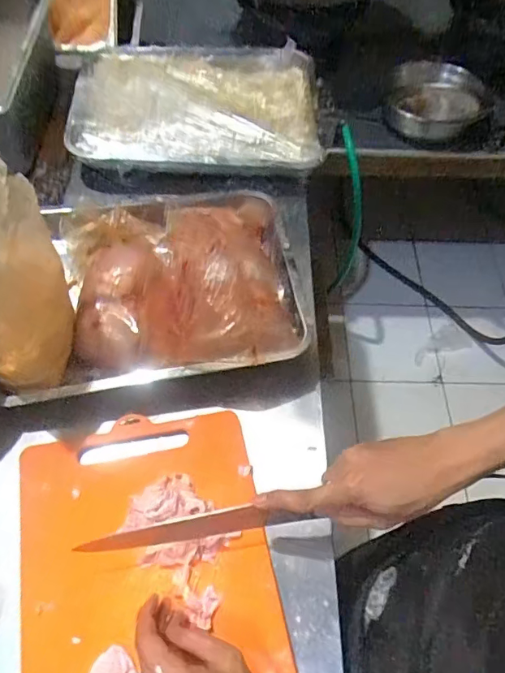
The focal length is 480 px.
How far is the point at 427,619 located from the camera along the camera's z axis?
1.250ft

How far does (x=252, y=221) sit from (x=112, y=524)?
0.45m

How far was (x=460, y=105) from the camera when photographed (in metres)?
1.22

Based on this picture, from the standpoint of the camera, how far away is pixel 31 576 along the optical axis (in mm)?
463

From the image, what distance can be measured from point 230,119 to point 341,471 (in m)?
0.58

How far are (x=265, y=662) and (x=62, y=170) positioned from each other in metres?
0.73

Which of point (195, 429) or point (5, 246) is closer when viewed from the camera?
point (5, 246)

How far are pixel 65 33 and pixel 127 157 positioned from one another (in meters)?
0.78

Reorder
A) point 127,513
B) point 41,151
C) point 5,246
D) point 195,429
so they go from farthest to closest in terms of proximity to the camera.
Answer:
point 41,151 → point 195,429 → point 127,513 → point 5,246

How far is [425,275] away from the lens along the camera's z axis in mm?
1784

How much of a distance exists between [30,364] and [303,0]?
1020 millimetres

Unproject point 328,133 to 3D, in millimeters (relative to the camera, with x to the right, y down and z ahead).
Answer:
(173, -462, 1148)

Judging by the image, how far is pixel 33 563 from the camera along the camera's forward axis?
46.9cm

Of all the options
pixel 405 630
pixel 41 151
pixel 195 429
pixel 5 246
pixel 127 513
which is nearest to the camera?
pixel 405 630

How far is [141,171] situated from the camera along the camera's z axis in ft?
2.44

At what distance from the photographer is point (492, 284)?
69.67 inches

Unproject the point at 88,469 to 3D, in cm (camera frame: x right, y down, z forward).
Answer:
(-18.2, 14.8, 52.5)

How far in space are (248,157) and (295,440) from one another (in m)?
0.43

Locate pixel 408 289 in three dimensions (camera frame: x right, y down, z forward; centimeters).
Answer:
(55.6, -16.4, 175.0)

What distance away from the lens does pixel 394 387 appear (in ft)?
5.10

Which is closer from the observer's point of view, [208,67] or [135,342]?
[135,342]

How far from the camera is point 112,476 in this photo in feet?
1.72

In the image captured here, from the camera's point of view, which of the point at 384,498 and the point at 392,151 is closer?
the point at 384,498
